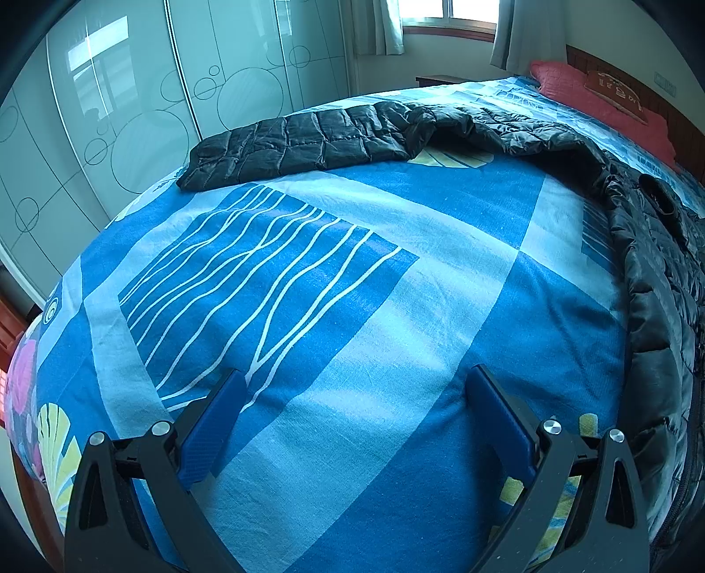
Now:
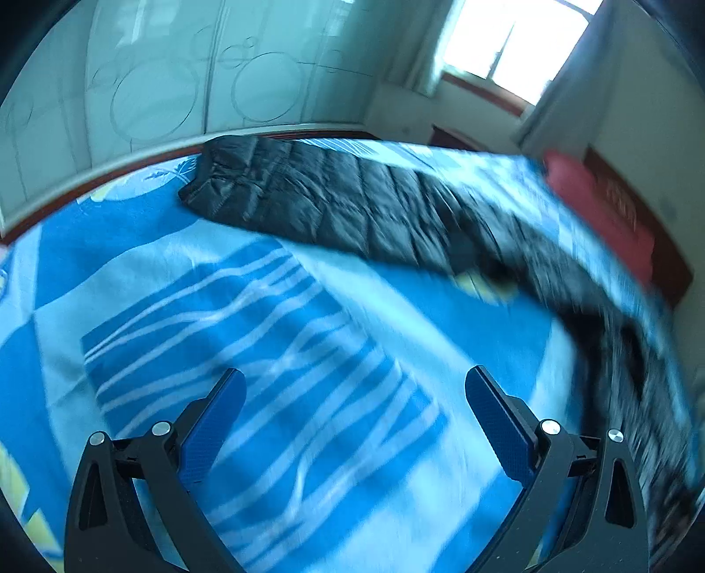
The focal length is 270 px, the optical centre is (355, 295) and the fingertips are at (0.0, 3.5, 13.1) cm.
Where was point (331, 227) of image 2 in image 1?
[291, 158]
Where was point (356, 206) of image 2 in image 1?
[314, 140]
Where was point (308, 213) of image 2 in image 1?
[273, 157]
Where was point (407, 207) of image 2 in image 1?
[362, 127]
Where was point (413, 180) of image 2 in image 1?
[369, 110]
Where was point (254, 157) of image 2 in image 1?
[230, 142]
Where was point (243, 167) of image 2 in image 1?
[222, 151]
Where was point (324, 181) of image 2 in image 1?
[286, 135]
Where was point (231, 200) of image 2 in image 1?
[215, 172]
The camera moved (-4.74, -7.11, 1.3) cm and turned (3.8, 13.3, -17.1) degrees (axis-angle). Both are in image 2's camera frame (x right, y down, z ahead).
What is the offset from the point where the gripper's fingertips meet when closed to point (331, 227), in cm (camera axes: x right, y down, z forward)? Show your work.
Same point in image 1: (291, 158)
Lens distortion: too large to triangulate
Depth by eye ≈ 18.1 cm
Right of the camera ≈ -1.7 cm
Down from the camera ≈ -4.7 cm
From the fingertips = (right, down, depth) - fingertips = (-1.7, -4.7, 18.1) - (0.0, 3.5, 13.1) = (-1.7, -8.2, 5.0) cm
Between the fingers? no
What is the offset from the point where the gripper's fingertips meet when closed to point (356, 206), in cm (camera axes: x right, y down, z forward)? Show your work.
Same point in image 1: (314, 140)
Lens distortion: too large to triangulate
Depth by eye ≈ 20.4 cm
Right of the camera ≈ 0.0 cm
Down from the camera ≈ -7.0 cm
From the fingertips = (right, down, depth) - fingertips = (0.0, -7.0, 20.4) - (0.0, 3.5, 13.1) = (0.0, -10.5, 7.3) cm
Between the fingers? no
